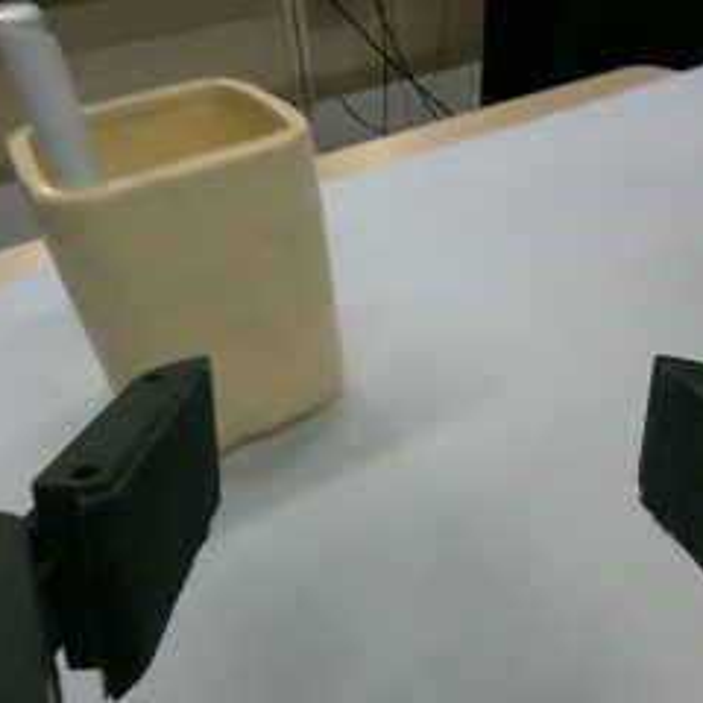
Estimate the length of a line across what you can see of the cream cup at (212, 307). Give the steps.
Actual size ≈ 13.1 cm
Opposite edges: (143, 91), (253, 434)
Apparent size = √((253 − 143)² + (434 − 91)²) = 360 px
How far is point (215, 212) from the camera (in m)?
0.181
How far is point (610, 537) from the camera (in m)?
0.200
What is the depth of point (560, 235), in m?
0.351
